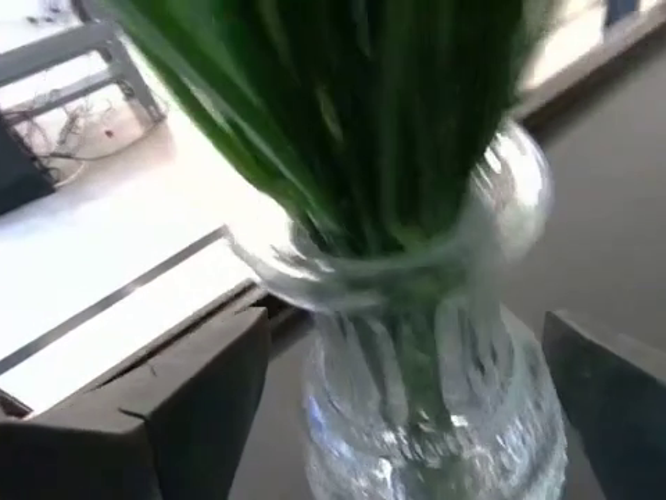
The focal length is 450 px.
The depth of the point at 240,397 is 3.6 inches.
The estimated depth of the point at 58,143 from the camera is 110.5 inches.
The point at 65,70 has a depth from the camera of 108.8 inches.
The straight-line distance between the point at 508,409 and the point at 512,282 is 4.1 inches.
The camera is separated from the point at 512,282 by 8.4 inches.
